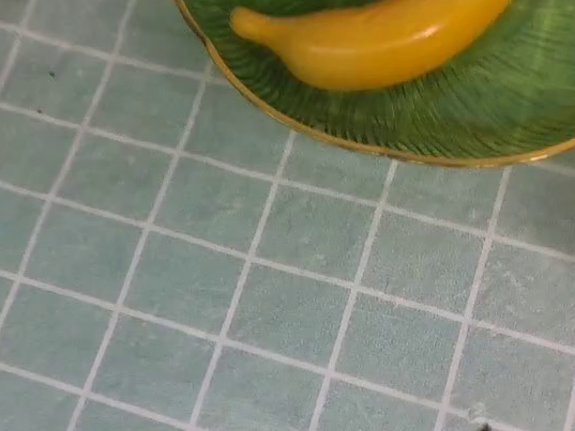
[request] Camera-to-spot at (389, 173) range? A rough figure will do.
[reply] 45 centimetres
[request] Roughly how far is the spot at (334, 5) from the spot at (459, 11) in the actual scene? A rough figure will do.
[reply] 7 centimetres
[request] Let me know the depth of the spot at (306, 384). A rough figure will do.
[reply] 41 centimetres
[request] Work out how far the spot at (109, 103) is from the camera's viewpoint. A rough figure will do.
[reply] 46 centimetres
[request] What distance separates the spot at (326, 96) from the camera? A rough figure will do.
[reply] 46 centimetres
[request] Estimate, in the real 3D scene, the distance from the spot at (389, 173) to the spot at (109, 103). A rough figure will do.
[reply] 14 centimetres
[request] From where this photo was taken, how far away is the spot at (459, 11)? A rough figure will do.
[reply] 43 centimetres
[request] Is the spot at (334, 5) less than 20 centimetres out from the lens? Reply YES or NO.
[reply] NO
